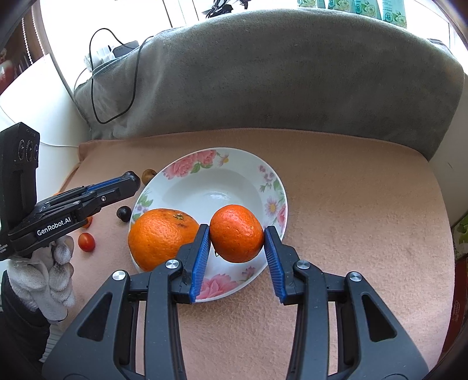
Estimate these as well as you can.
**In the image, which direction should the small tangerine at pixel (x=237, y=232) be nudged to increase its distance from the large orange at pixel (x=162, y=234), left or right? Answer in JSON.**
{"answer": "right"}

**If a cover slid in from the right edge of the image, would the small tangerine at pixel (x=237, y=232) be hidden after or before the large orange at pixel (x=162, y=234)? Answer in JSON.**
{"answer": "before"}

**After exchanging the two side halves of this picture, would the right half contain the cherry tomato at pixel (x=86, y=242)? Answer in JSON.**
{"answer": "yes"}

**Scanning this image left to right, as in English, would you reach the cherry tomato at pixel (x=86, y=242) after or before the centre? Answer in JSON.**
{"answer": "before"}

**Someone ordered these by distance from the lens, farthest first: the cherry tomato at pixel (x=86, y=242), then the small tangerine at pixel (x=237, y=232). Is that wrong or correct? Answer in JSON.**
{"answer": "correct"}

